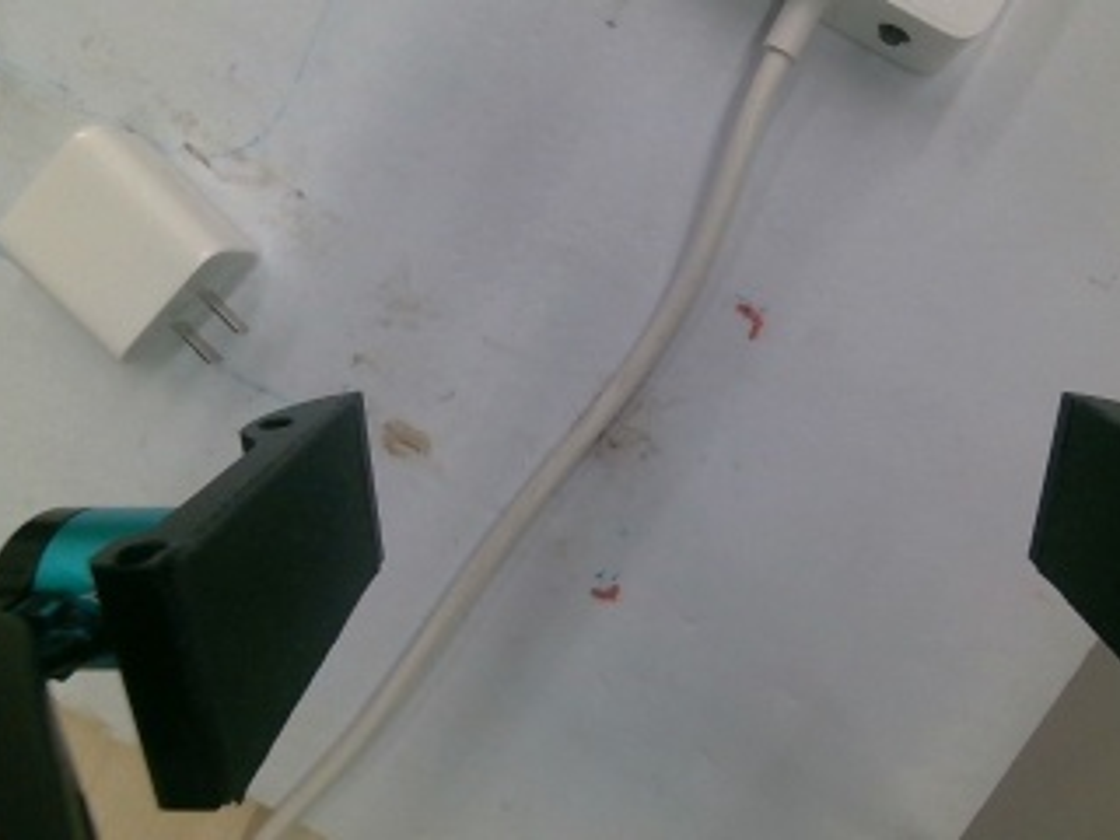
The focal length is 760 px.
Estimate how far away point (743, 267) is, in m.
0.226
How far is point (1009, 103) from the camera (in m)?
0.214
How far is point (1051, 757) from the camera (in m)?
0.244
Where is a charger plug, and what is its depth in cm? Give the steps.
Position in the image: (120, 260)
Opposite edges: (66, 305), (188, 175)
Size in pixels = sqrt((188 - 66)^2 + (305 - 175)^2) = 178 px
True size: about 5.1 cm
Distance from the camera = focal length * true size / size in pixels = 760 * 5.1 / 178 = 21.8 cm
